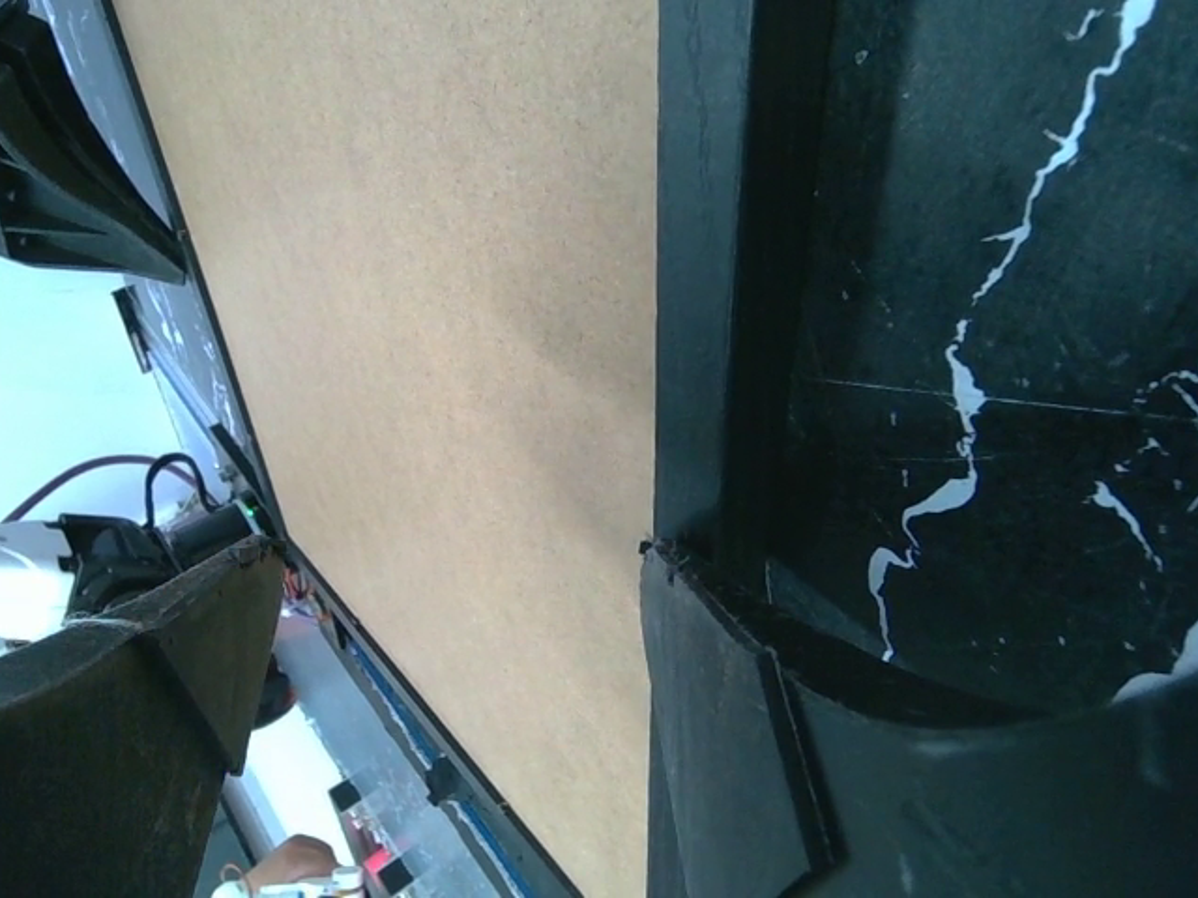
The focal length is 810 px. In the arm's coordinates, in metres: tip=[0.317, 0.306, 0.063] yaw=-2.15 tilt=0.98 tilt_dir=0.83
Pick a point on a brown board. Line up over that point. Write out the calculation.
Brown board: pixel (410, 139)
Spot straight below the gripper: (617, 469)
Gap right in the picture ≈ -0.074 m
Gap up in the picture ≈ 0.045 m
Picture right, in the arm's axes = (cos(yaw), sin(yaw)) = (cos(-2.15), sin(-2.15)) = (-0.547, -0.837)
Picture up, in the arm's axes = (-sin(yaw), cos(yaw)) = (0.837, -0.547)
Move = gap right * picture right + gap up * picture up = -0.074 * (-0.547, -0.837) + 0.045 * (0.837, -0.547) = (0.078, 0.037) m
Goal = tip + move = (0.317, 0.306) + (0.078, 0.037) = (0.395, 0.343) m
Distance to move = sqrt(0.078^2 + 0.037^2) = 0.086 m
Already lined up (within 0.02 m)? 0.086 >= 0.02, so no
